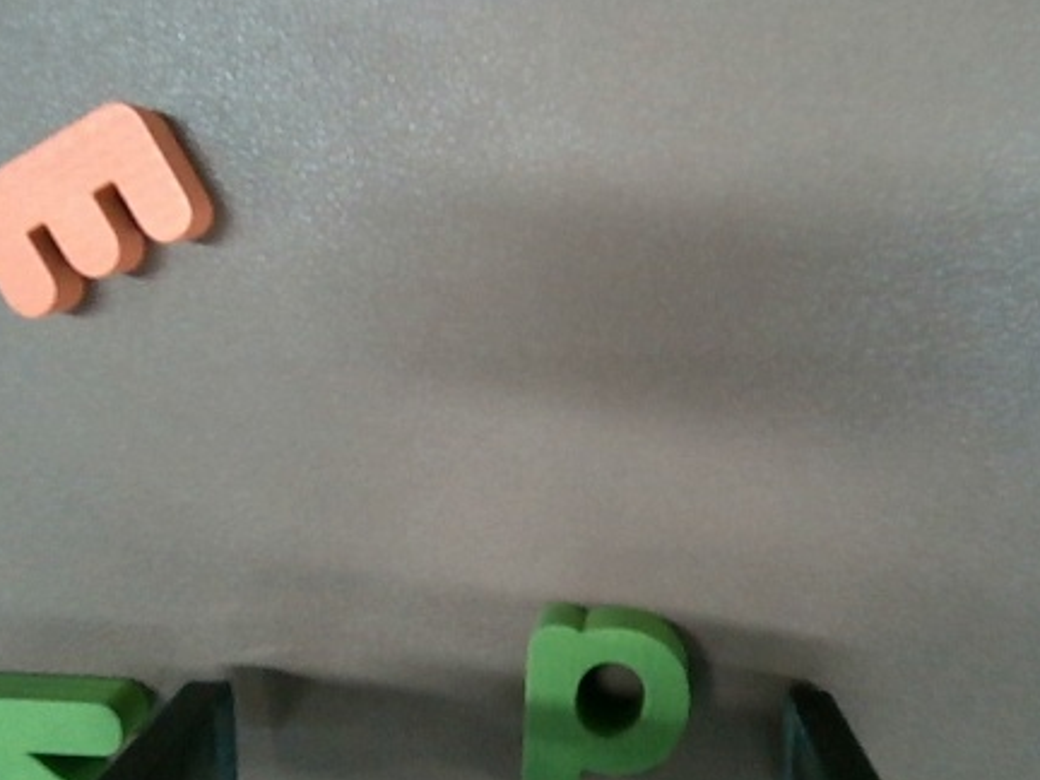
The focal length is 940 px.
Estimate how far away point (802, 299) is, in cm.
13.4
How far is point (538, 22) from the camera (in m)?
0.129
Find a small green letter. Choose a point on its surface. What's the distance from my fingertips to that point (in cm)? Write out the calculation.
Where the fingertips would meet: pixel (510, 733), depth ≈ 16.4 cm
Small green letter: pixel (578, 730), depth ≈ 14.0 cm
Ahead = object depth − fingertip depth = 14.0 − 16.4 = -2.4 cm
Right of the fingertips ≈ 1.2 cm
Down from the fingertips ≈ -1.0 cm
Total distance = √(ahead² + right² + down²) = √((-2.4)² + 1.2² + (-1.0)²) = 2.9 cm
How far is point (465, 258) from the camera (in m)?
0.135
